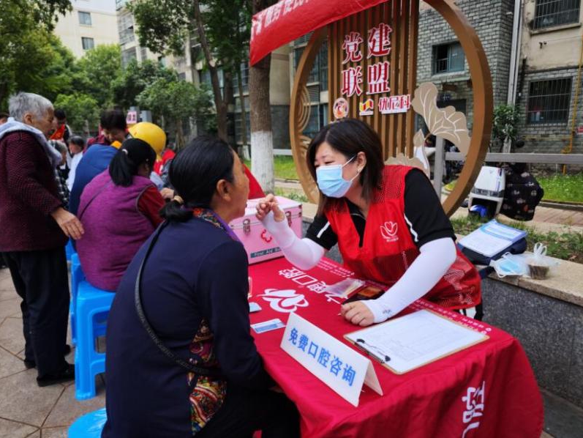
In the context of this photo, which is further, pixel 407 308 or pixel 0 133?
pixel 0 133

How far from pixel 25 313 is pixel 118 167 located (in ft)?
4.12

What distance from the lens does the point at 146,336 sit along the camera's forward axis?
1.14 m

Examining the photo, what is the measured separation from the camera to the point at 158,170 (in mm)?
4132

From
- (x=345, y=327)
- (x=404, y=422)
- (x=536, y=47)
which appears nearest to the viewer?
(x=404, y=422)

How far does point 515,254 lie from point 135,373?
200 centimetres

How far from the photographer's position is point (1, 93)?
12.8 m

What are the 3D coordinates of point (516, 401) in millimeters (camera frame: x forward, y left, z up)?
(1332, -718, -584)

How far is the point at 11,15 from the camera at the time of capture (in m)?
10.2

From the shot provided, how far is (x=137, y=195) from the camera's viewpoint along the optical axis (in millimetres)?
2277

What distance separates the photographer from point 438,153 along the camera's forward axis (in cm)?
333

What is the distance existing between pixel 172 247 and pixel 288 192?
481 cm

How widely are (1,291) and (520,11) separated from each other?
11.5 metres

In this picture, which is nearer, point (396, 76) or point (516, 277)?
point (516, 277)

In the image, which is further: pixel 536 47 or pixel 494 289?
pixel 536 47

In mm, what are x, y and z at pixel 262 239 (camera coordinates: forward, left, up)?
(2346, 161, -117)

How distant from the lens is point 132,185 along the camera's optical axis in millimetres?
2296

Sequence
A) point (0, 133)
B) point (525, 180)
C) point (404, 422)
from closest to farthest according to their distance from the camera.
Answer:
1. point (404, 422)
2. point (0, 133)
3. point (525, 180)

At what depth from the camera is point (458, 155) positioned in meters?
3.26

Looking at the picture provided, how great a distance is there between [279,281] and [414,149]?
1.63m

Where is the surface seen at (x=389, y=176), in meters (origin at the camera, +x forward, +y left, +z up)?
(1.65, -0.39, 0.17)

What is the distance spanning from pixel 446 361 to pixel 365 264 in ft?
2.00

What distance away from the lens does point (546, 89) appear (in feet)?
32.5
